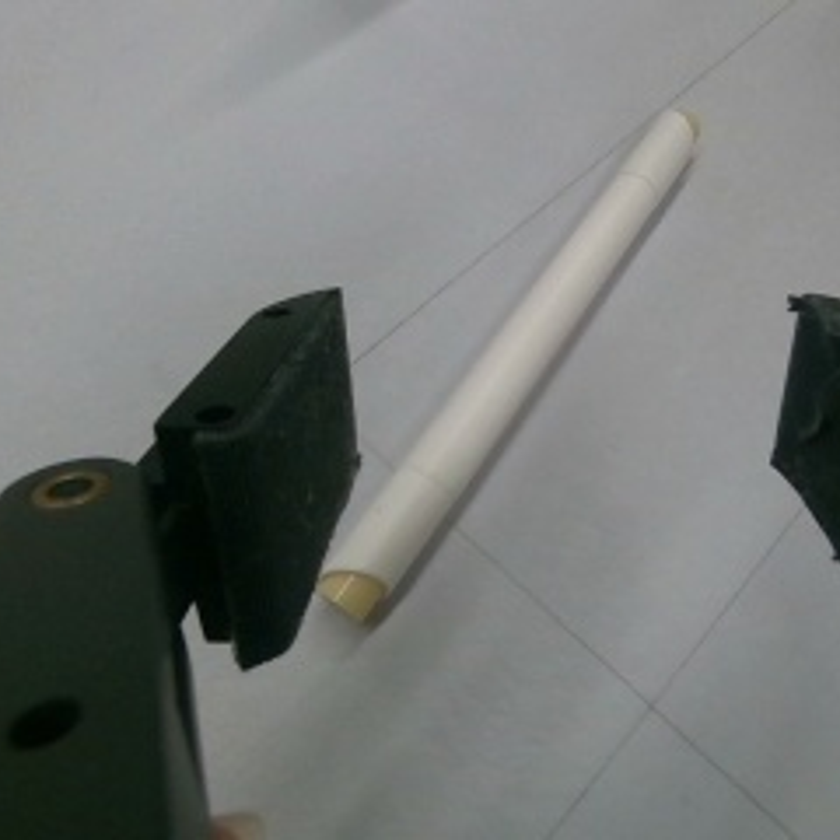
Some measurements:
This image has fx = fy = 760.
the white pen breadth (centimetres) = 1.2
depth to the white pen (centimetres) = 16.4
